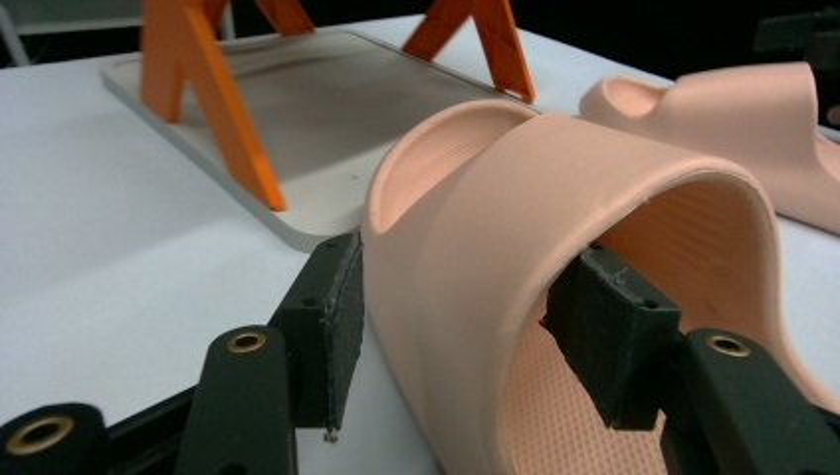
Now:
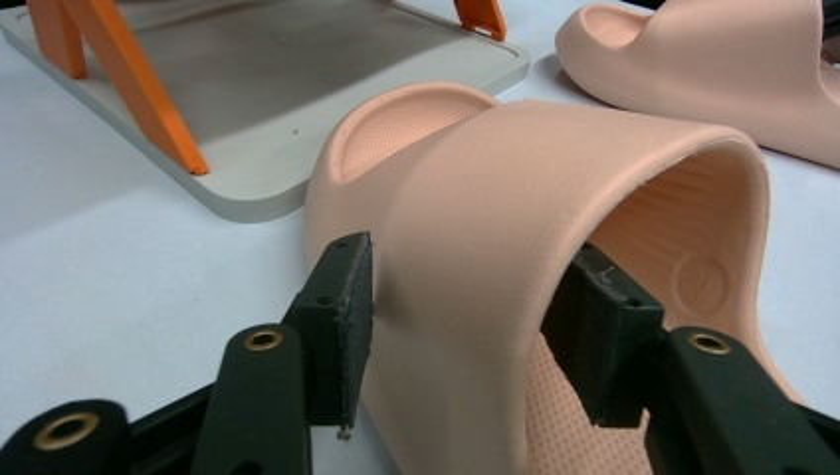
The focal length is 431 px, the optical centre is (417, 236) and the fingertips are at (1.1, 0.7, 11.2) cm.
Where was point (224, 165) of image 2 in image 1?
[297, 203]
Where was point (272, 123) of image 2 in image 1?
[334, 168]
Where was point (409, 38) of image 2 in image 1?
[448, 97]
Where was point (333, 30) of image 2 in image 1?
[382, 87]
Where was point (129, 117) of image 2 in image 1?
[219, 158]
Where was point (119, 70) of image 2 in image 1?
[218, 113]
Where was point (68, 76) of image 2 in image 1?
[162, 119]
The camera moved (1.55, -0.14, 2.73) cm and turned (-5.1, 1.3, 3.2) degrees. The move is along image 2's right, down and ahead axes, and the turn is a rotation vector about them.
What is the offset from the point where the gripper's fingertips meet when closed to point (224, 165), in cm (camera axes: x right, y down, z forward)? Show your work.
In image 1: (297, 203)
Lens distortion: small
Without the rotation = (297, 203) rotated by (5.1, -1.3, -3.2) degrees = (282, 171)
Disparity in x = 282 - 224 = 58 px
Pixels from centre = 282 - 417 = -135 px
Depth = (focal length * move right - pixels from centre * move ahead) / disparity = (431 * 1.55 - (-135) * 2.73) / 58 = (668.05 - (-368.55)) / 58 = 1036.6 / 58 = 17.9 cm
Right of the camera = (x - centre x) * depth / focal length = (224 - 417) * 17.9 / 431 = -8.0 cm
Down from the camera = (y - centre y) * depth / focal length = (165 - 236) * 17.9 / 431 = -2.9 cm
Offset = (right, down, depth) - fingertips = (-8.0, -2.9, 17.9) - (1.1, 0.7, 11.2) = (-9.1, -3.6, 6.7) cm
Between the fingers? no
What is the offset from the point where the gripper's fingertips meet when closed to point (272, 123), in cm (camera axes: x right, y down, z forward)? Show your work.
In image 1: (334, 168)
Lens distortion: small
Without the rotation = (334, 168) rotated by (5.1, -1.3, -3.2) degrees = (317, 133)
Disparity in x = 317 - 272 = 45 px
Pixels from centre = 317 - 417 = -100 px
Depth = (focal length * move right - pixels from centre * move ahead) / disparity = (431 * 1.55 - (-100) * 2.73) / 45 = (668.05 - (-273)) / 45 = 941.05 / 45 = 20.9 cm
Right of the camera = (x - centre x) * depth / focal length = (272 - 417) * 20.9 / 431 = -7.0 cm
Down from the camera = (y - centre y) * depth / focal length = (123 - 236) * 20.9 / 431 = -5.5 cm
Offset = (right, down, depth) - fingertips = (-7.0, -5.5, 20.9) - (1.1, 0.7, 11.2) = (-8.1, -6.2, 9.7) cm
Between the fingers? no
